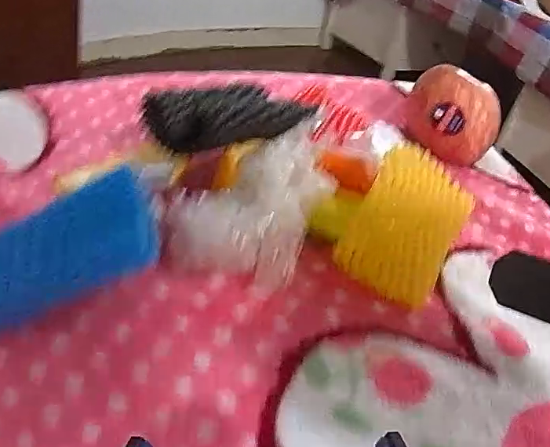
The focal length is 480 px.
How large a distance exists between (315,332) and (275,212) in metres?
0.059

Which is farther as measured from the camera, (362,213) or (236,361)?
(362,213)

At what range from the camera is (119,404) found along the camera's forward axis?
0.575 feet

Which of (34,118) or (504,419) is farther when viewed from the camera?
(34,118)

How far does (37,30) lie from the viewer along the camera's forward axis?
66.8cm

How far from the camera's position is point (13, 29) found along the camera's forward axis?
2.104 feet

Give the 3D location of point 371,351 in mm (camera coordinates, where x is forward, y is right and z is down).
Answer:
(221, 46, 60)

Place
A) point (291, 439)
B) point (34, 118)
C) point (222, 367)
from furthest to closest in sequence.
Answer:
point (34, 118) > point (222, 367) > point (291, 439)

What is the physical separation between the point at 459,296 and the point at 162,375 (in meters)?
0.172

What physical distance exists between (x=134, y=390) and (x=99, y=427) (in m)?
0.022

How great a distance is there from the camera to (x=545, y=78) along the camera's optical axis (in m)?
1.201

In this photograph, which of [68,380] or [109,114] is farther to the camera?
[109,114]

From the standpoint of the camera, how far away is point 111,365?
7.37 inches

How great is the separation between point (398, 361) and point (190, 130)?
15.4cm

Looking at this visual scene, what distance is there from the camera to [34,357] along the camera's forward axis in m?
0.182

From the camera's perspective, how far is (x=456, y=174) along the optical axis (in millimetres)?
363

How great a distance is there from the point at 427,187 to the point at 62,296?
0.189m

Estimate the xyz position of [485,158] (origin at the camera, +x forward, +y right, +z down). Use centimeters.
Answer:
(39.0, 17.9, -6.2)

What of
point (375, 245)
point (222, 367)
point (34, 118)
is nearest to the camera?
point (222, 367)

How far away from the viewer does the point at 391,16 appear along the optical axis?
5.397 ft

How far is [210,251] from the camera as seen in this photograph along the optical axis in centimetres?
20.7

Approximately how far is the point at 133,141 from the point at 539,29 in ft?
4.319

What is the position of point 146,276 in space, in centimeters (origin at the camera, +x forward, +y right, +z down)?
(22.8, -6.2, 2.4)
